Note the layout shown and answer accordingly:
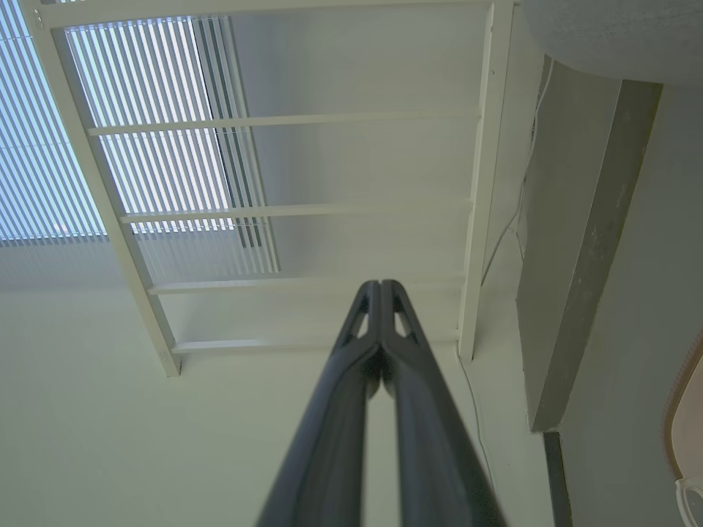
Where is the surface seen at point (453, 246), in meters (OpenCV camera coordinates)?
(0.309, -0.051, 1.061)

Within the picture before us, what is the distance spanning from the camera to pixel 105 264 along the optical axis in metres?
1.18

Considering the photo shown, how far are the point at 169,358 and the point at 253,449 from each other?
34.9 centimetres

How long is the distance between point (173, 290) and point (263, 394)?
37.7 cm

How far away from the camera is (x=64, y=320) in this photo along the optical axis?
1146 millimetres

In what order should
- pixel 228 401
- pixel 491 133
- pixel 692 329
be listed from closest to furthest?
pixel 692 329 → pixel 491 133 → pixel 228 401

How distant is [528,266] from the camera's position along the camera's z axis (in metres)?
0.91

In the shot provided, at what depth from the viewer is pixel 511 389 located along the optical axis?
96.1 cm

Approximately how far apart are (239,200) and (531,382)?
35.17 inches

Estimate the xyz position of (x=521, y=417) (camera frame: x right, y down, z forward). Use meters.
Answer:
(0.462, 0.418, 0.940)

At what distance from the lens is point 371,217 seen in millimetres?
1036

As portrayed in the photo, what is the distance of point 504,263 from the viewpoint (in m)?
1.03

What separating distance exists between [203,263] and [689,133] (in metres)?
1.16

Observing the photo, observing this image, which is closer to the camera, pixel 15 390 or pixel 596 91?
pixel 596 91

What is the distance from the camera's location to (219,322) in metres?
1.08

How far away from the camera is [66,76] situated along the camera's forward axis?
690 millimetres

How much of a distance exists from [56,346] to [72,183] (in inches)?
19.87

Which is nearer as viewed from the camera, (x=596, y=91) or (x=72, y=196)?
(x=596, y=91)

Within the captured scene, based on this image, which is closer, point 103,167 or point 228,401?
point 103,167

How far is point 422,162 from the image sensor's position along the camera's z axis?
0.97 m

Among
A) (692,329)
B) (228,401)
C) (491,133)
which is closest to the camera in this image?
(692,329)

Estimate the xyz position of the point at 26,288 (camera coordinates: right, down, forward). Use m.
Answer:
(-1.094, 0.085, 1.223)

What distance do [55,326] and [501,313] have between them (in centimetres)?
137.5
